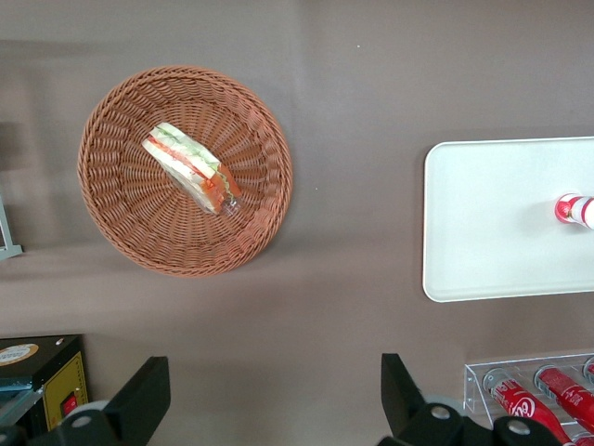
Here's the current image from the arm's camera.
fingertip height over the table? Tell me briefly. The drop is 418 millimeters.
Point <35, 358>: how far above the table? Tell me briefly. Its height is 82 millimeters.
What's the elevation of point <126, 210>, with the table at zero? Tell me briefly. It's 18 millimeters up.
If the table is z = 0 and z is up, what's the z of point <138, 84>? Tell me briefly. Its height is 58 millimeters.
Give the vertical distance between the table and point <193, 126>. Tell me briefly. Its height is 16 millimeters.
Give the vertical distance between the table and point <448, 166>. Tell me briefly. Its height is 0 millimeters.
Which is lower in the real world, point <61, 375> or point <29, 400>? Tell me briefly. Point <61, 375> is lower.
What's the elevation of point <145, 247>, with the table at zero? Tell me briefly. It's 38 millimeters up.
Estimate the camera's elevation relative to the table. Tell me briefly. It's 571 millimeters up.
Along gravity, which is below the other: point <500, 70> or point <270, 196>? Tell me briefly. Point <500, 70> is lower.
